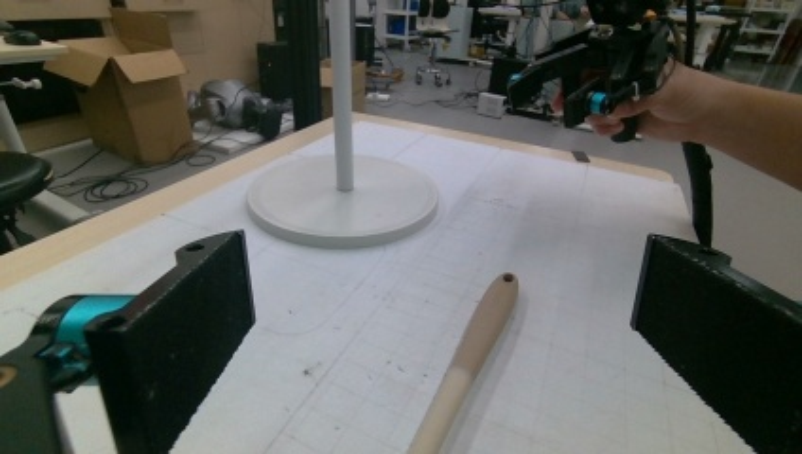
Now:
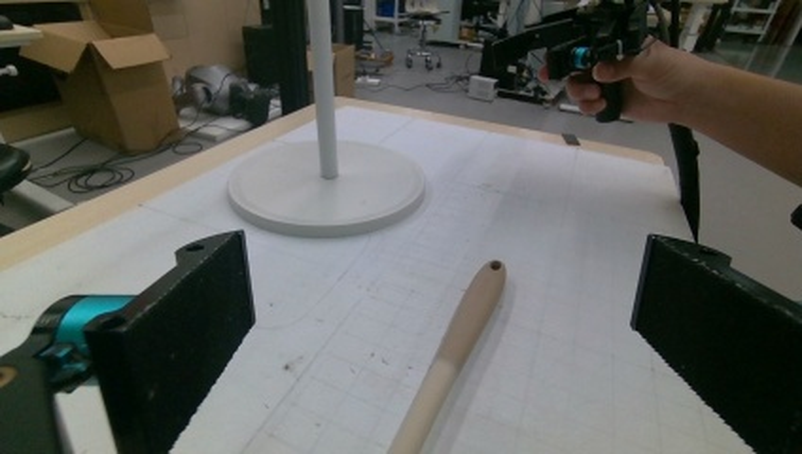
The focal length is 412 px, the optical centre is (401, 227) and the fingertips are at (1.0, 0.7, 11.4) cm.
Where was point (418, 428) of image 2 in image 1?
[435, 434]
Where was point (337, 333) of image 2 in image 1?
[355, 341]
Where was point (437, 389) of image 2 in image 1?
[452, 397]
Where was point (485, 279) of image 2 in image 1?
[498, 290]
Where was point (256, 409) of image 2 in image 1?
[277, 412]
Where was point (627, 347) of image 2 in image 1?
[638, 359]
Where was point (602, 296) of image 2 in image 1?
[613, 309]
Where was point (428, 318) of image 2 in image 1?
[442, 328]
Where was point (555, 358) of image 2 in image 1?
[567, 369]
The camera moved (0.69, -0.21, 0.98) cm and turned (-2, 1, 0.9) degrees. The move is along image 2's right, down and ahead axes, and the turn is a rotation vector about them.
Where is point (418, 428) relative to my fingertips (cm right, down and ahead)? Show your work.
In image 1: (435, 434)
Lens distortion: small
Corrected for the turn = (435, 434) rotated by (2, -1, -0.9) degrees = (430, 416)
Parallax in x = 430 - 418 = 12 px
Pixels from centre = 430 - 401 = 29 px
Depth = (focal length * move right - pixels from centre * move ahead) / parallax = (412 * 0.69 - 29 * 0.98) / 12 = (284.28 - 28.42) / 12 = 255.86 / 12 = 21.3 cm
Right of the camera = (x - centre x) * depth / focal length = (418 - 401) * 21.3 / 412 = 0.9 cm
Down from the camera = (y - centre y) * depth / focal length = (428 - 227) * 21.3 / 412 = 10.4 cm
Offset = (right, down, depth) - fingertips = (0.9, 10.4, 21.3) - (1.0, 0.7, 11.4) = (-0.1, 9.7, 9.9) cm
Between the fingers? no
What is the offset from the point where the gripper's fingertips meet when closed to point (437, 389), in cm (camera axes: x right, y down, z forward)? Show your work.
In image 1: (452, 397)
Lens distortion: small
Corrected for the turn = (452, 397) rotated by (2, -1, -0.9) degrees = (447, 379)
Parallax in x = 447 - 437 = 10 px
Pixels from centre = 447 - 401 = 46 px
Depth = (focal length * move right - pixels from centre * move ahead) / parallax = (412 * 0.69 - 46 * 0.98) / 10 = (284.28 - 45.08) / 10 = 239.2 / 10 = 23.9 cm
Right of the camera = (x - centre x) * depth / focal length = (437 - 401) * 23.9 / 412 = 2.1 cm
Down from the camera = (y - centre y) * depth / focal length = (389 - 227) * 23.9 / 412 = 9.4 cm
Offset = (right, down, depth) - fingertips = (2.1, 9.4, 23.9) - (1.0, 0.7, 11.4) = (1.1, 8.7, 12.5) cm
Between the fingers? no
